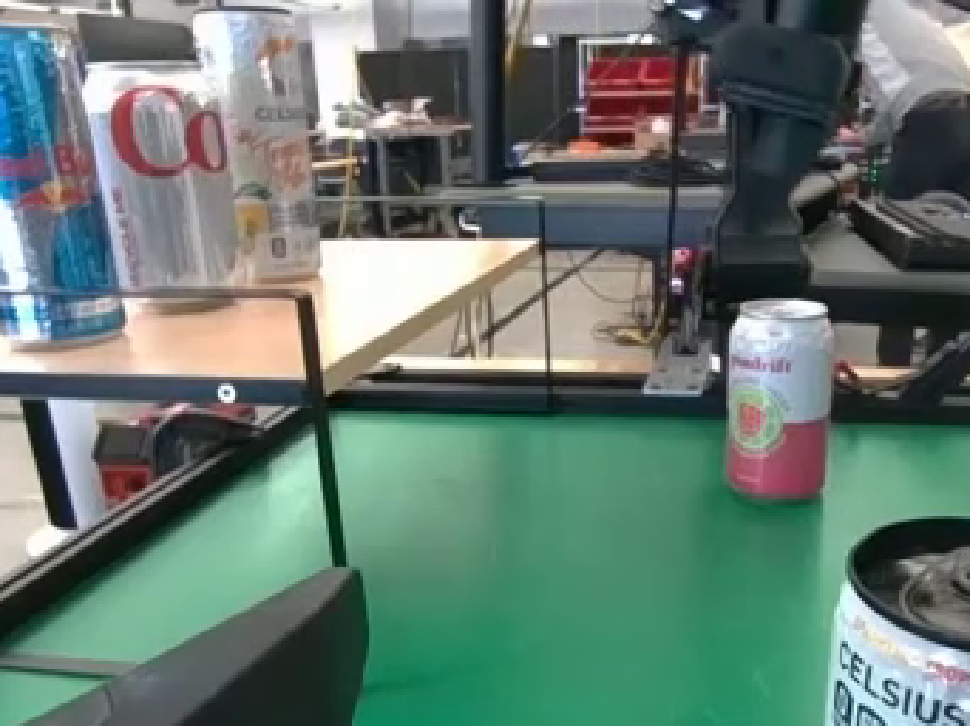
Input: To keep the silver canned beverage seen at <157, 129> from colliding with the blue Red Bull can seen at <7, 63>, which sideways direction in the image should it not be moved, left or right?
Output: Left.
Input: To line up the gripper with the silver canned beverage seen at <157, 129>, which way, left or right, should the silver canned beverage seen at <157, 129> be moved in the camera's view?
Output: Right.
